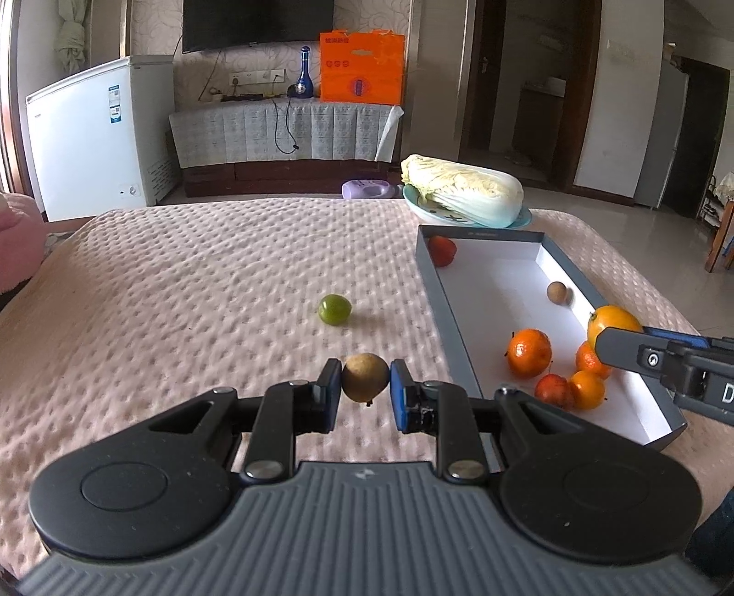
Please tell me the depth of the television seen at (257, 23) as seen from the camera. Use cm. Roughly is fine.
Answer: 146 centimeters from the camera.
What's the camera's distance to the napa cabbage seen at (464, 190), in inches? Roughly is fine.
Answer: Approximately 18 inches.
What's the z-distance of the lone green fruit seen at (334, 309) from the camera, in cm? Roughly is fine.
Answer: Approximately 30 centimeters.
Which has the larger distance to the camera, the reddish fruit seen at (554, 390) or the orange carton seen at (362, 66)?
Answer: The orange carton is more distant.
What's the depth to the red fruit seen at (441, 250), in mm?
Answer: 378 millimeters or so.
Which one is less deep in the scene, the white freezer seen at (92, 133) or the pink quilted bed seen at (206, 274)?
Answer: The pink quilted bed is nearer the lens.
